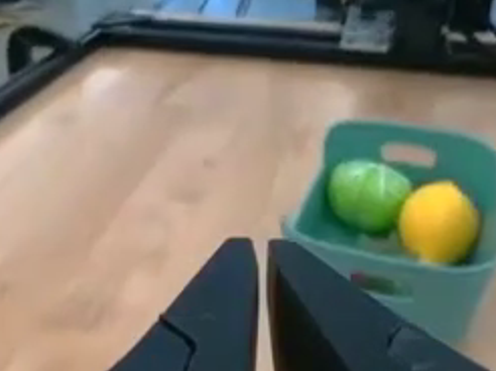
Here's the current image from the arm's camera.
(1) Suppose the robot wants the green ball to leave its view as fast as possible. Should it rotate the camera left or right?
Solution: left
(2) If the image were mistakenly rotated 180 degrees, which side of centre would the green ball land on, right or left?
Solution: left
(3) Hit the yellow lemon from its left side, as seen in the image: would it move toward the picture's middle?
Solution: no
